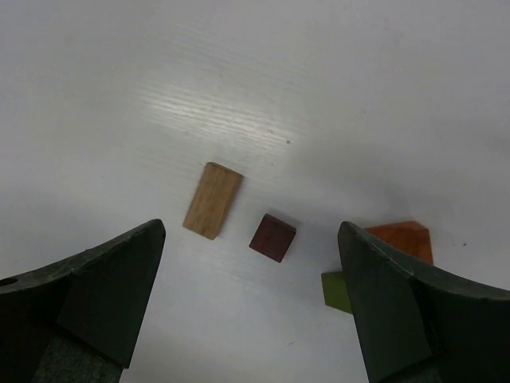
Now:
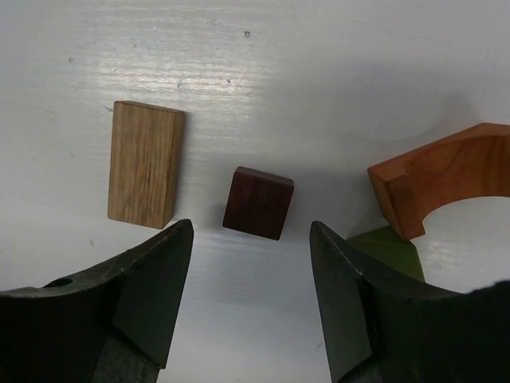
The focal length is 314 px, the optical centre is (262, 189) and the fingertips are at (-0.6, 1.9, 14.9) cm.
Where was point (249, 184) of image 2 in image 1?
[270, 225]
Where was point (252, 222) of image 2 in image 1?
[267, 248]
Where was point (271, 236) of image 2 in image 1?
[276, 259]
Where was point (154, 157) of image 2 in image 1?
[220, 197]
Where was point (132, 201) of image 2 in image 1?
[200, 219]
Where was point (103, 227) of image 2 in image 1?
[175, 230]
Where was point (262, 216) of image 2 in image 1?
[274, 245]
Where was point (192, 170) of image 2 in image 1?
[238, 209]
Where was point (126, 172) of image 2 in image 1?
[201, 202]
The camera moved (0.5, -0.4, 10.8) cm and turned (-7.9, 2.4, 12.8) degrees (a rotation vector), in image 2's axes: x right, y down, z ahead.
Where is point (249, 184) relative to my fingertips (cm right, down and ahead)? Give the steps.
Match in image 1: (270, 225)
Lens distortion: small, but the point shifts too little to triangulate reliably
Depth ≈ 15.0 cm
Right of the camera = (x - centre x) * depth / focal length = (249 - 262) * 15.0 / 314 = -0.6 cm
Down from the camera = (y - centre y) * depth / focal length = (184 - 189) * 15.0 / 314 = -0.2 cm
From the fingertips = (right, down, depth) - fingertips = (-0.6, -0.2, 15.0) - (-0.6, 1.9, 14.9) = (0.0, -2.1, 0.1) cm
If I closed now, would that point be between the fingertips? no
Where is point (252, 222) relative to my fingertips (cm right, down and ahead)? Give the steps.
Match in image 1: (267, 248)
Lens distortion: small, but the point shifts too little to triangulate reliably
Depth ≈ 15.5 cm
Right of the camera = (x - centre x) * depth / focal length = (252 - 262) * 15.5 / 314 = -0.5 cm
Down from the camera = (y - centre y) * depth / focal length = (222 - 189) * 15.5 / 314 = 1.6 cm
From the fingertips = (right, down, depth) - fingertips = (-0.5, 1.6, 15.5) - (-0.6, 1.9, 14.9) = (0.1, -0.3, 0.6) cm
If I closed now, would that point be between the fingertips? maybe
